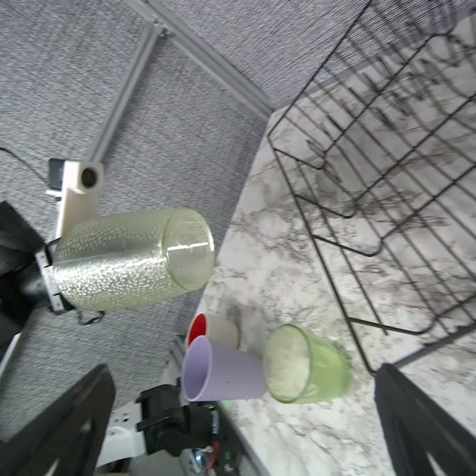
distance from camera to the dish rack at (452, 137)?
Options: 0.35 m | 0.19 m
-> 0.35 m
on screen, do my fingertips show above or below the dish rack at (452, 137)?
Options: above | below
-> below
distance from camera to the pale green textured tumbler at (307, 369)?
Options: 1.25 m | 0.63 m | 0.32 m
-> 0.32 m
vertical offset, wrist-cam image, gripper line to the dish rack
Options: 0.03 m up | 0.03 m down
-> 0.03 m up
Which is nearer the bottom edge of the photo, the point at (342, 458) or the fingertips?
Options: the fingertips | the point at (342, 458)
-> the point at (342, 458)
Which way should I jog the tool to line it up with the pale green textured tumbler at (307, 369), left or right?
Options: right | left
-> right
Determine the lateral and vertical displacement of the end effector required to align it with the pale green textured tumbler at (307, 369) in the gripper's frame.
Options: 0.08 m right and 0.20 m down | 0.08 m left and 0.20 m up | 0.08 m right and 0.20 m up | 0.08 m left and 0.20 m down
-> 0.08 m right and 0.20 m down
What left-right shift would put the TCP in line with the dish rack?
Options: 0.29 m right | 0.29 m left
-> 0.29 m right
